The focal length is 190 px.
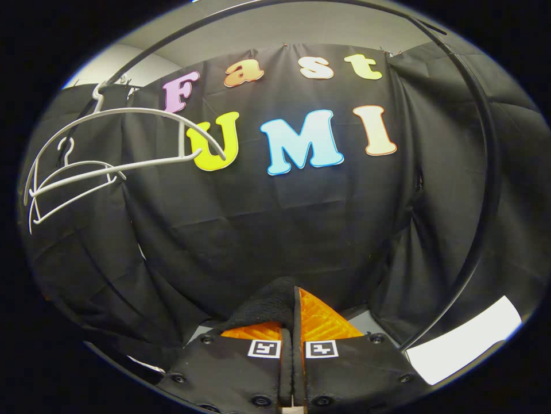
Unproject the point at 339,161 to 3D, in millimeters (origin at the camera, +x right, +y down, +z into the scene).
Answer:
(269, -220, 727)

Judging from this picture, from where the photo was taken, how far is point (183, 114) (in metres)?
0.81

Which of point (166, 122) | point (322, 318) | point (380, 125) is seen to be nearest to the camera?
point (322, 318)

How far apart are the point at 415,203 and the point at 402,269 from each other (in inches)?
15.93

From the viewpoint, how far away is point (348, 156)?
725 millimetres

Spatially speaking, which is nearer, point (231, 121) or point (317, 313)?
point (317, 313)

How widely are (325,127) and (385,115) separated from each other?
1.059 feet

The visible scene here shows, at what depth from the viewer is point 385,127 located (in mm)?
663

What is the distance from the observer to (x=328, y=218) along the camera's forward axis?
77.8 centimetres

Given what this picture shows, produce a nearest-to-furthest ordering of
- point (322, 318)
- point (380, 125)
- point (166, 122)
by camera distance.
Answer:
1. point (322, 318)
2. point (380, 125)
3. point (166, 122)

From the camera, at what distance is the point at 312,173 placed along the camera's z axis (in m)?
0.75

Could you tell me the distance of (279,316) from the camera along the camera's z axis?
3.48 inches

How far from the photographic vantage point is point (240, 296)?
0.90 meters

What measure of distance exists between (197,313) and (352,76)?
1783 millimetres

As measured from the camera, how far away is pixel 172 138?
834mm

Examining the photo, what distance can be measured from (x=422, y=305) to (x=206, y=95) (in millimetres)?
1672

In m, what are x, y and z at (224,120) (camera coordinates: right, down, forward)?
(-0.260, -0.477, 0.783)

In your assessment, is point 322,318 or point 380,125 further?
point 380,125

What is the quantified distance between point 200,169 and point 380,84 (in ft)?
3.44

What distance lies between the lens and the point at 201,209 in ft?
2.75

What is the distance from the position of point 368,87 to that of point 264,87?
523mm

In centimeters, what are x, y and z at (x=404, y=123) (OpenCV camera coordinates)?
(59.6, -45.7, 62.5)
